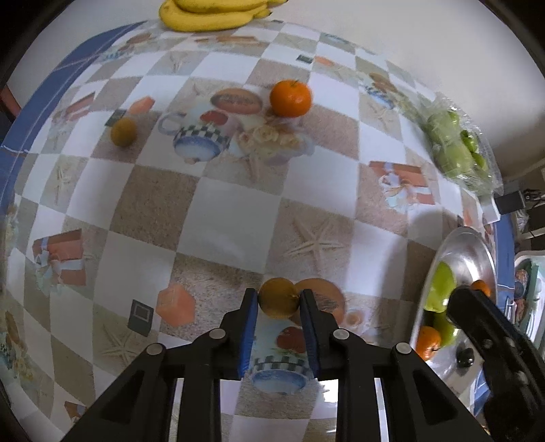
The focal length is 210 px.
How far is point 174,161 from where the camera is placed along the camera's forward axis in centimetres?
15.2

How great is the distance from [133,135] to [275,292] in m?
0.181

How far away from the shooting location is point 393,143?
0.202 metres

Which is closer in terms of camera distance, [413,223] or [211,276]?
[211,276]

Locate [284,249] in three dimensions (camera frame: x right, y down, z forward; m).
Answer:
(0.006, 0.008, 0.157)

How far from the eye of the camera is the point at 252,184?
161mm

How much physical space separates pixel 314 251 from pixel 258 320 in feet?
0.222

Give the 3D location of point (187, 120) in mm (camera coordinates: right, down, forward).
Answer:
(-83, -111, 160)

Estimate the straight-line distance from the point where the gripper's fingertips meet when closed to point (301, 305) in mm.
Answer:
22

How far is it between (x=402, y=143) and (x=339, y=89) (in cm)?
10.4

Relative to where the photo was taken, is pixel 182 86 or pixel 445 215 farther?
pixel 445 215

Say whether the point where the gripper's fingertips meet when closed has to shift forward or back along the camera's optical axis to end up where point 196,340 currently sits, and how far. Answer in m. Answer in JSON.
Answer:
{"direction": "back", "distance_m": 0.058}

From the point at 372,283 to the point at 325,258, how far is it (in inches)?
1.99

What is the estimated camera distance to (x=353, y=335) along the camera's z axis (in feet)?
0.254

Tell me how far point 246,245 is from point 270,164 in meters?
0.071

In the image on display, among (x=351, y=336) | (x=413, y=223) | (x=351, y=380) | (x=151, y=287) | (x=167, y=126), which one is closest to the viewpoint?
(x=351, y=380)

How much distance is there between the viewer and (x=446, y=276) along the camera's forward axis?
150 mm

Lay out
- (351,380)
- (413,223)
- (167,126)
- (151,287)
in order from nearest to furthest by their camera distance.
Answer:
(351,380)
(151,287)
(167,126)
(413,223)

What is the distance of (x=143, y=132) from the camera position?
5.91 inches

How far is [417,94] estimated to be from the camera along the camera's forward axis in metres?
0.247

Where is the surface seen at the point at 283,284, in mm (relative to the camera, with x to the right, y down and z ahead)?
(5, 27, 123)

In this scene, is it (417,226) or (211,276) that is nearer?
(211,276)

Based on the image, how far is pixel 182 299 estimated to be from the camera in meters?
0.135

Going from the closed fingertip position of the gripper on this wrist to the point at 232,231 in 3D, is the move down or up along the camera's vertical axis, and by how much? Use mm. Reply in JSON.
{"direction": "up", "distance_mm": 40}

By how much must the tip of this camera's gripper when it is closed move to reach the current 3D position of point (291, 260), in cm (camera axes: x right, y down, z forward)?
(1.1, -1.9, 2.6)

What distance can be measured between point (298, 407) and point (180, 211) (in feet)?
0.616

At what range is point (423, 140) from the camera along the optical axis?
0.723 ft
